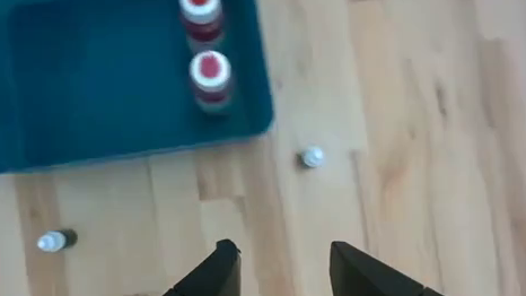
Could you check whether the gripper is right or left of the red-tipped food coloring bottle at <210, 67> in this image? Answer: right
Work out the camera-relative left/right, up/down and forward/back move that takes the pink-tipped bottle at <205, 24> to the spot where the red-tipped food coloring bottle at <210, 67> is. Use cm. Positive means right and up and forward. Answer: (0.5, -3.9, -1.7)
